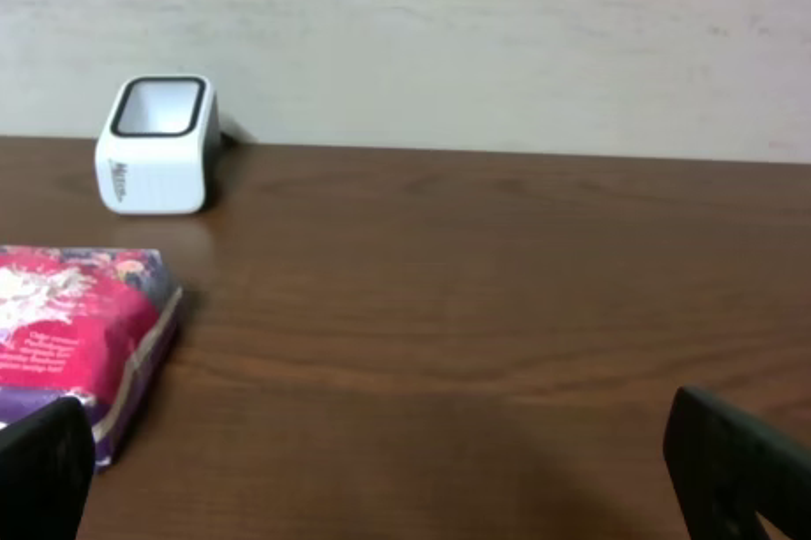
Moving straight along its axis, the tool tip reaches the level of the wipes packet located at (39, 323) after 6.2 in.
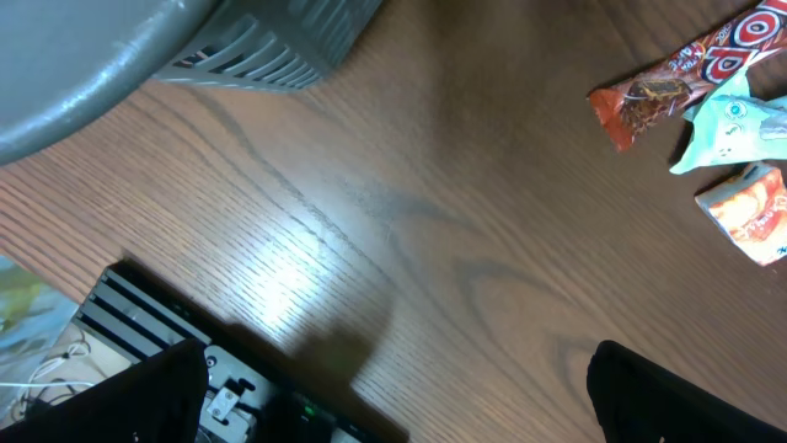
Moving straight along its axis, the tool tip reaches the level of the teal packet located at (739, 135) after 8.3 in.
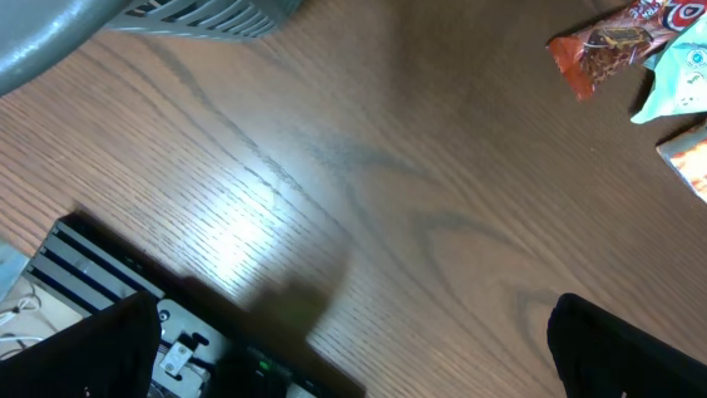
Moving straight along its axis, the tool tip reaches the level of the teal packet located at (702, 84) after 8.3 in.
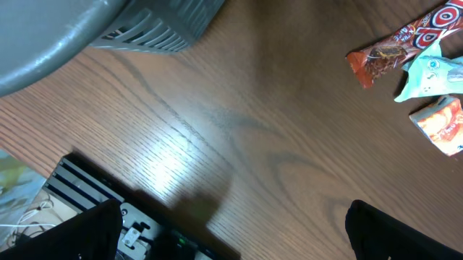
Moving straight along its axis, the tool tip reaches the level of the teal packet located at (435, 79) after 8.3 in.
